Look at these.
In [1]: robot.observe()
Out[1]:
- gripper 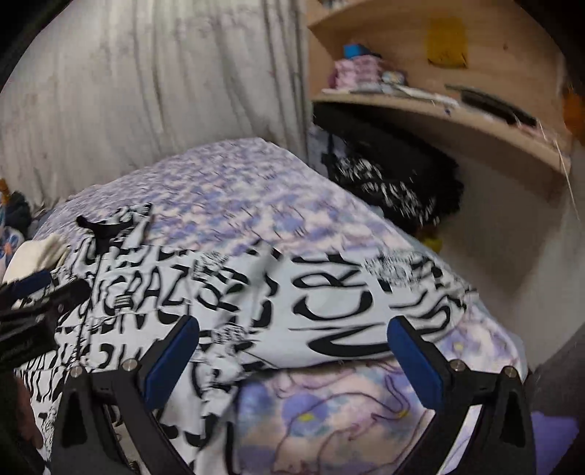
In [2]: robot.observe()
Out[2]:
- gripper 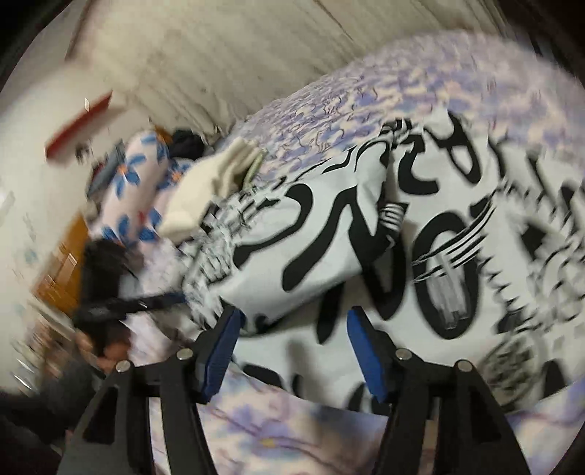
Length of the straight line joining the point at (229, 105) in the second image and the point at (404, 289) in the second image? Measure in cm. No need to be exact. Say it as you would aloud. One hundred fifty-five centimetres.
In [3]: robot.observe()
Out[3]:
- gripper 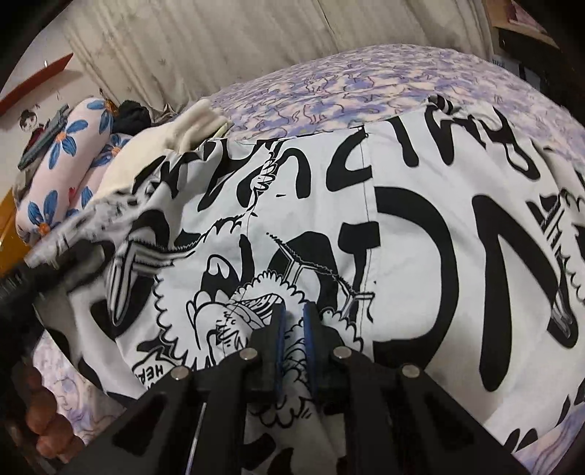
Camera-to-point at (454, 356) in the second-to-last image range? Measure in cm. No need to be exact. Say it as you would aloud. Ten centimetres.
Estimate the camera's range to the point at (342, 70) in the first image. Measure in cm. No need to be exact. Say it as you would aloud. Eighty-seven centimetres.
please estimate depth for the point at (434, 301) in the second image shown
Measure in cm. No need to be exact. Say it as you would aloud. Thirteen centimetres.
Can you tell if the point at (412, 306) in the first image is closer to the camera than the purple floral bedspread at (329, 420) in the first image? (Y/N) N.
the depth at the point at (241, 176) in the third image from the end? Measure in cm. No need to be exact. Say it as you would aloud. Sixty-nine centimetres.
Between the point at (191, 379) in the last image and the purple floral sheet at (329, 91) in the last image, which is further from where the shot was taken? The purple floral sheet at (329, 91) in the last image.
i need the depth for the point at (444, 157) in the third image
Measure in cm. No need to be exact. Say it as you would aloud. Twelve centimetres.
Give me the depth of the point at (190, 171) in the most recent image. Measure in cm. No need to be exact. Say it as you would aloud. Nineteen centimetres.
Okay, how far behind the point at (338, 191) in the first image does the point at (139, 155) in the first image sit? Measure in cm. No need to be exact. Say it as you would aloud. Fifty-two centimetres.
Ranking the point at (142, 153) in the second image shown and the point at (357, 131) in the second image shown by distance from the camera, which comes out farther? The point at (142, 153) in the second image shown.
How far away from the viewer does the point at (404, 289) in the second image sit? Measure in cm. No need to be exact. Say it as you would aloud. Fourteen centimetres.
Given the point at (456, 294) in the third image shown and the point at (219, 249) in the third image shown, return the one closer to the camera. The point at (456, 294) in the third image shown.
